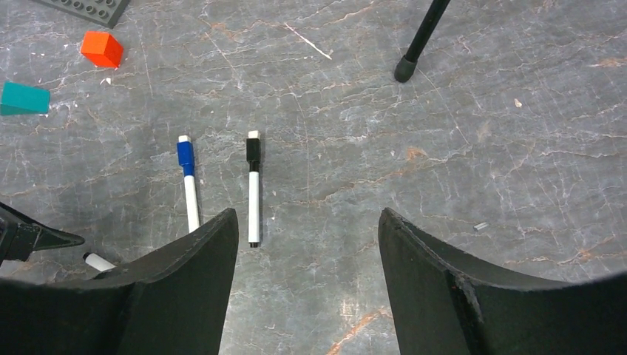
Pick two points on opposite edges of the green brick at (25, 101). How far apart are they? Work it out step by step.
Physical span ≈ 2.9 cm
Edge pixels: (25, 85), (25, 113)
Apparent span = 113 − 85 = 28 px
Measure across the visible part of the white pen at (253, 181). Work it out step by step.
Physical span ≈ 11.0 cm
Edge pixels: (253, 131), (253, 247)
Apparent span = 247 − 131 = 116 px
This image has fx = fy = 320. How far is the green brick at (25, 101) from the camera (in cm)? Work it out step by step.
Distance = focal length × physical span / apparent span = 320 × 2.9 / 28 = 33.1 cm
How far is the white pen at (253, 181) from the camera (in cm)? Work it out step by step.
Distance = focal length × physical span / apparent span = 320 × 11.0 / 116 = 30.3 cm
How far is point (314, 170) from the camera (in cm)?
31.4
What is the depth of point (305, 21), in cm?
35.4
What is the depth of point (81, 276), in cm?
29.4
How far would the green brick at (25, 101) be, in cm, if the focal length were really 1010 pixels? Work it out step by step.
Distance = focal length × physical span / apparent span = 1010 × 2.9 / 28 = 104.6 cm
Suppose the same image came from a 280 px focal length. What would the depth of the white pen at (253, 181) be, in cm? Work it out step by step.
Distance = focal length × physical span / apparent span = 280 × 11.0 / 116 = 26.6 cm
